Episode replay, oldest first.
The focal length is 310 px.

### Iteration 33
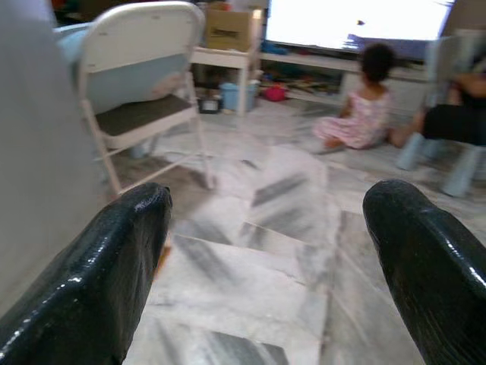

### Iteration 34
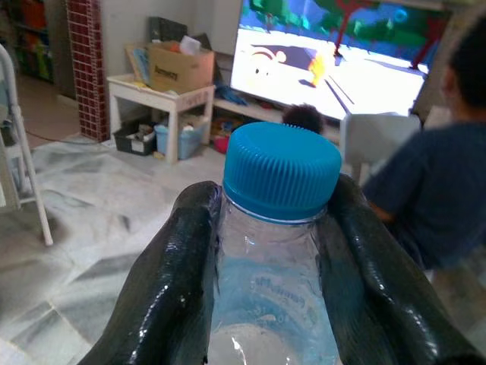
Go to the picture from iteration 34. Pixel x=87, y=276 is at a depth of 102.6 centimetres.
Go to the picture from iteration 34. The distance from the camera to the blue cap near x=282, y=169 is 6.7 centimetres.
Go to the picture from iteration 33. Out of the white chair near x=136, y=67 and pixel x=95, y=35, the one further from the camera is the white chair near x=136, y=67.
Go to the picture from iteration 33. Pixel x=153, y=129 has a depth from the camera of 101.3 centimetres.
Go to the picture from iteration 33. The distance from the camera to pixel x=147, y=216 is 8.1 centimetres.
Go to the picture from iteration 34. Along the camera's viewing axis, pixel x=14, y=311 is 89.3 centimetres out.
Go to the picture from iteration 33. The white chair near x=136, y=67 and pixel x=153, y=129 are 19.7 centimetres apart.
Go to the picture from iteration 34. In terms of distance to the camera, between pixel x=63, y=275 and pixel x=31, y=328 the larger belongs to pixel x=63, y=275.
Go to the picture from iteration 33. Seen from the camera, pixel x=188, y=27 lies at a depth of 97.4 centimetres.
